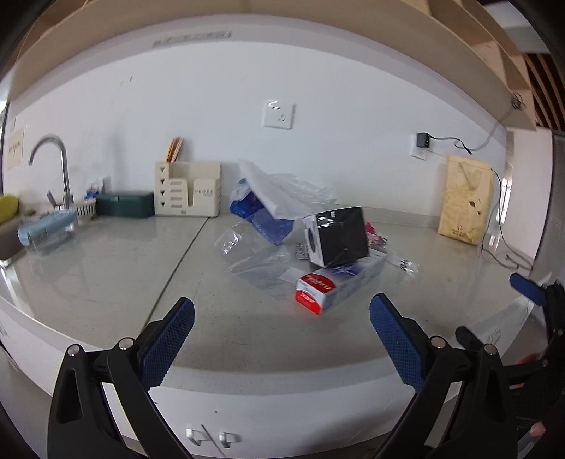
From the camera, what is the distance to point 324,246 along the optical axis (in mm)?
321

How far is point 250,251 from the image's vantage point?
0.453m

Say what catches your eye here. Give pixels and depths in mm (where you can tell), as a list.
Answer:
- crumpled clear bag (254, 258)
- black box (337, 241): 323 mm
- counter (105, 282): 272 mm
- yellow paper bag (466, 201): 647 mm
- long toothpaste box (334, 285): 285 mm

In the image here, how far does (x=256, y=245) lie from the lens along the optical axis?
1.577ft

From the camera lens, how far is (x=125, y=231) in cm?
48.1

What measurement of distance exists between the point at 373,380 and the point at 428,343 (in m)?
0.228

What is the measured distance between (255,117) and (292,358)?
68.4 cm

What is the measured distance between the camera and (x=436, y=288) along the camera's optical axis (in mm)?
358

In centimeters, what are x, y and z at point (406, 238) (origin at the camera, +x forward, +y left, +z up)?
(64.4, -41.3, -0.6)

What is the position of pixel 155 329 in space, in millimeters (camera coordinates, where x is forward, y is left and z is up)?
(82, 58, -42)

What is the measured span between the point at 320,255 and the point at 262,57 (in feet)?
2.278

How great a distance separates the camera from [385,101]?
25.97 inches

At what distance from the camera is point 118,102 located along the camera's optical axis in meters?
0.530

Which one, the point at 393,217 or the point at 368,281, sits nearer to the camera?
the point at 368,281

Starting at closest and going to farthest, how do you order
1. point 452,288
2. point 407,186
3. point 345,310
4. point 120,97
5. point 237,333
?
point 237,333, point 345,310, point 452,288, point 120,97, point 407,186

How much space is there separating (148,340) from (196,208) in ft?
1.998

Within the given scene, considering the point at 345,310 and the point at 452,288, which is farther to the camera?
the point at 452,288

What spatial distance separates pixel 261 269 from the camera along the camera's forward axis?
1.270ft
